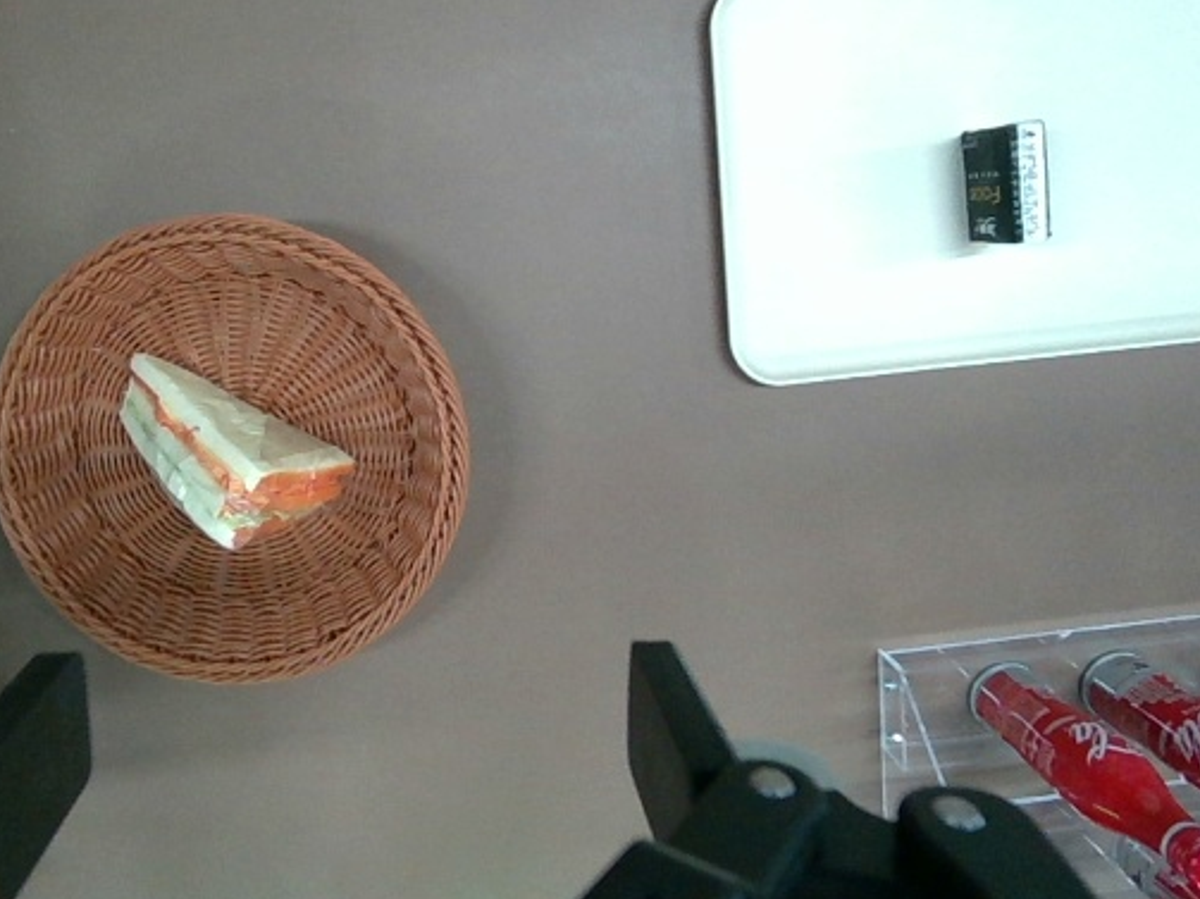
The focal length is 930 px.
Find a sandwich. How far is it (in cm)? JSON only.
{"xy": [223, 454], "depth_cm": 50.5}
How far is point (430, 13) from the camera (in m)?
0.58
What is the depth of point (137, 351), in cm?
59.3
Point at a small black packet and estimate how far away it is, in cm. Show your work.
Pixel: (1005, 184)
Endpoints: (1001, 128), (1011, 242)
Span in the image = sqrt((1011 - 1001)^2 + (242 - 128)^2) = 114 px
Real span ≈ 7.0 cm
Distance = focal length * real span / span in the image = 930 * 7.0 / 114 = 57.1 cm
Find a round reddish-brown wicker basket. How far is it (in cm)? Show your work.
Pixel: (77, 556)
Endpoints: (227, 215), (227, 680)
Span in the image = 680 - 215 = 465 px
Real span ≈ 29.3 cm
Distance = focal length * real span / span in the image = 930 * 29.3 / 465 = 58.6 cm
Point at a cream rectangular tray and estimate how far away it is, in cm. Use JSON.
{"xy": [838, 244], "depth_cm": 61.3}
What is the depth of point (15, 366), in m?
0.55
